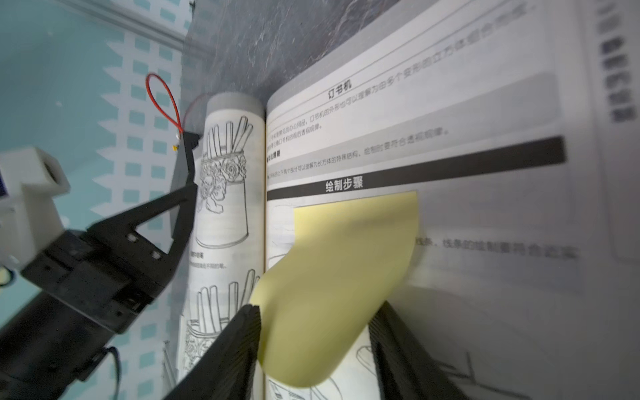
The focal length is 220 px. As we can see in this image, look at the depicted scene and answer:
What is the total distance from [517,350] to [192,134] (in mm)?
456

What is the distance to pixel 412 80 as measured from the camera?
9.3cm

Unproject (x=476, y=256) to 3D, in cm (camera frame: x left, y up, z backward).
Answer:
(-5.3, -1.9, -7.3)

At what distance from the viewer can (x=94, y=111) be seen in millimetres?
501

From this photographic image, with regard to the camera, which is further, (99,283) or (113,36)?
(113,36)

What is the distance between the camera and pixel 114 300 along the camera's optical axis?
0.467 feet

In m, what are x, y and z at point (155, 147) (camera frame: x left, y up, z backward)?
(0.406, 0.112, -0.571)

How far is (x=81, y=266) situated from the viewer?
0.139 m

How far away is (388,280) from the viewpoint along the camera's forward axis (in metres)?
0.087

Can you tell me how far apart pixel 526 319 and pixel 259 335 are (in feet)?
0.296

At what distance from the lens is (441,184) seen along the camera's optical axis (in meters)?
0.082

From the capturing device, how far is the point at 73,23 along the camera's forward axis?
48.8cm

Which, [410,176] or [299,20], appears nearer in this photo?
[410,176]

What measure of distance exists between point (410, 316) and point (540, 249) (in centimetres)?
4.7

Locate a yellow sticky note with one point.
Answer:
[346, 262]

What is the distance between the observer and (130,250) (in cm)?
17.2

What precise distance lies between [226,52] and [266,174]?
22.5cm

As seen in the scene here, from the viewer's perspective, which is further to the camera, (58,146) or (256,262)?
(58,146)
